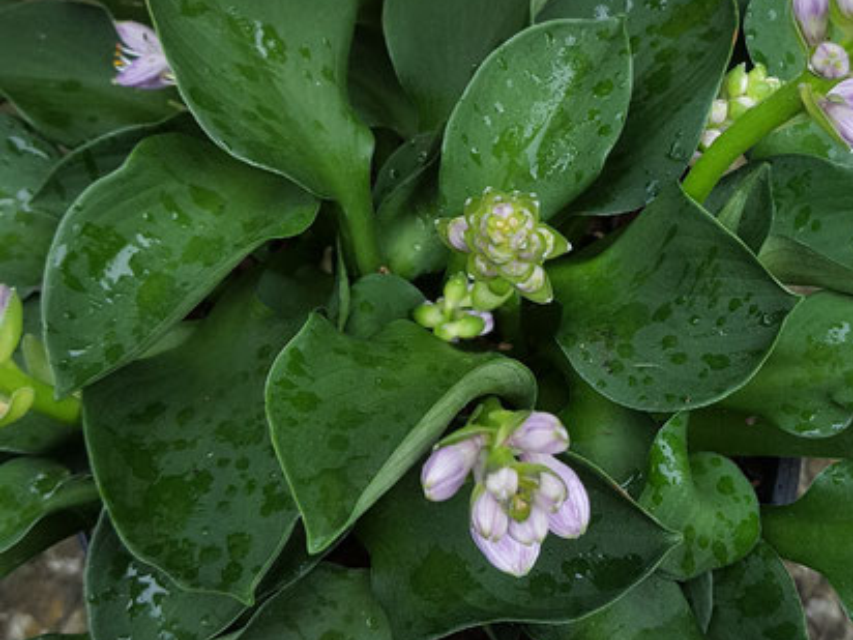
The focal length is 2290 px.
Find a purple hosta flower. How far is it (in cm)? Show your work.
Position in the image: (510, 483)
Edges: (471, 421), (545, 539)
Size in pixels = √((545 - 471)² + (539 - 421)²) = 139 px
Physical size ≈ 2.8 cm
Distance = focal length × physical size / size in pixels = 2290 × 2.8 / 139 = 46.1 cm
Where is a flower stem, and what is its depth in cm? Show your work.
Position in the image: (746, 135)
Edges: (686, 191), (810, 75)
Size in pixels = √((810 - 686)² + (191 - 75)²) = 170 px
Physical size ≈ 3.7 cm
Distance = focal length × physical size / size in pixels = 2290 × 3.7 / 170 = 49.8 cm
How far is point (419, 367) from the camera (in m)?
0.507
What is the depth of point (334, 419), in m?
0.485
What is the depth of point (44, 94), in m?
0.581
